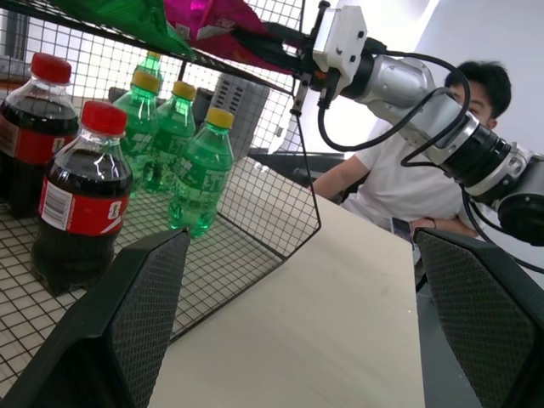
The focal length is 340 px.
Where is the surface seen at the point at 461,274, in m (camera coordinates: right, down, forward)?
(0.046, 0.017, 0.079)

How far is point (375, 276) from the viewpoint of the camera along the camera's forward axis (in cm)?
53.0

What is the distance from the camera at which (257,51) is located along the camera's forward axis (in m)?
0.320

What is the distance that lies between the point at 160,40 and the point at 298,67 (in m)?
0.158

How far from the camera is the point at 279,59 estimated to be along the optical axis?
321 mm

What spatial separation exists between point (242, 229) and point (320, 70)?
0.252 m

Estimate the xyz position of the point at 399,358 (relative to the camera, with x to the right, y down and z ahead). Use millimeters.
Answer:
(143, 172, 370)

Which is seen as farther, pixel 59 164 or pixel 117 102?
pixel 117 102

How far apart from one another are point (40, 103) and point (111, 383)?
313 mm

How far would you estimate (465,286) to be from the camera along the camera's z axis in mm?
77

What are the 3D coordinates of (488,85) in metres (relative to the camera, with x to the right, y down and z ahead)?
(0.591, -0.325, 0.897)

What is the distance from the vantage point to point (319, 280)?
449mm

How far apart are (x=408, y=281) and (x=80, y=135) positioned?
0.519 meters

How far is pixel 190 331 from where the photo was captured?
0.289 m

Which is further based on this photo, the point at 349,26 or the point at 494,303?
the point at 349,26

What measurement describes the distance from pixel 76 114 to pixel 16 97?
0.047 meters

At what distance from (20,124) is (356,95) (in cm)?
30.8

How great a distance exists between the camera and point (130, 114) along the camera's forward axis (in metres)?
0.375

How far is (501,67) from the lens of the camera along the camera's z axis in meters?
0.899

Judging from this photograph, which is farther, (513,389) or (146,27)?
(146,27)

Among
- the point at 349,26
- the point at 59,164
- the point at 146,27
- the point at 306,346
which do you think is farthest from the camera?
the point at 306,346

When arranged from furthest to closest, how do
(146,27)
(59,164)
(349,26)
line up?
1. (349,26)
2. (59,164)
3. (146,27)

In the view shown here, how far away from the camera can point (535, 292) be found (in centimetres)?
6.4
